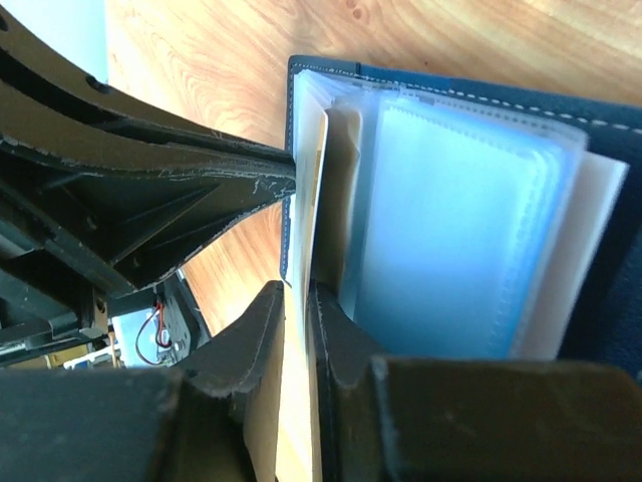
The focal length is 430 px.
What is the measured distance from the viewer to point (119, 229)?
15.0cm

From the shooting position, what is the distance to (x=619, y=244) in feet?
0.290

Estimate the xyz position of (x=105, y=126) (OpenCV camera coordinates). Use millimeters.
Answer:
(-69, -37, 134)

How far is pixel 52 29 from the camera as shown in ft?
1.581

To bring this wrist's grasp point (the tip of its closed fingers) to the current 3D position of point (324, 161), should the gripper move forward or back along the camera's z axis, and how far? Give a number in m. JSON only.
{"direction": "back", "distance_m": 0.022}

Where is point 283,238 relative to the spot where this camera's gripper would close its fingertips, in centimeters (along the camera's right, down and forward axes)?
(-0.4, -1.8, 6.4)

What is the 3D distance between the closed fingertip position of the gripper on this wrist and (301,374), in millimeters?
93

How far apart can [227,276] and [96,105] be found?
0.175 m

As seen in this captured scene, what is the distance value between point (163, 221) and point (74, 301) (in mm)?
42

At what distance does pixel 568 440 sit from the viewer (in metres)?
0.031

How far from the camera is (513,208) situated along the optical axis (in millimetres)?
83

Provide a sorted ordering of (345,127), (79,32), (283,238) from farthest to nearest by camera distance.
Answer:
(79,32) > (283,238) > (345,127)

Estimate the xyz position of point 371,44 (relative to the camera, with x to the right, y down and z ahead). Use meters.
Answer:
(0.016, -0.064, 0.140)

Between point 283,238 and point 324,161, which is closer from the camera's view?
point 324,161

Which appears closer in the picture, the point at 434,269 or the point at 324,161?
the point at 434,269

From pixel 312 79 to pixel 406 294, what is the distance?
0.084m

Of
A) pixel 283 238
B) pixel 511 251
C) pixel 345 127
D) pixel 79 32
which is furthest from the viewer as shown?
pixel 79 32

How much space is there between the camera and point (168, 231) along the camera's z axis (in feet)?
0.550

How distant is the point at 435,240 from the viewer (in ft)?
0.324

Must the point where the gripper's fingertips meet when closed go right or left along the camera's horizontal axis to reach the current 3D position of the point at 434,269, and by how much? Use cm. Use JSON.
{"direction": "right", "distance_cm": 4.1}

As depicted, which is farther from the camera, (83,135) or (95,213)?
(95,213)

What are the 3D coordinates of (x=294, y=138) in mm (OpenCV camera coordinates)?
(-11, -42, 174)

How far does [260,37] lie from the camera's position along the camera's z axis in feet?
0.646

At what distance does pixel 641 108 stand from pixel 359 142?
0.193 feet

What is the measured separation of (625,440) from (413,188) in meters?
0.075

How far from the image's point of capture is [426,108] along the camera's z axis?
98 millimetres

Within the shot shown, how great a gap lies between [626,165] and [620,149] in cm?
1.1
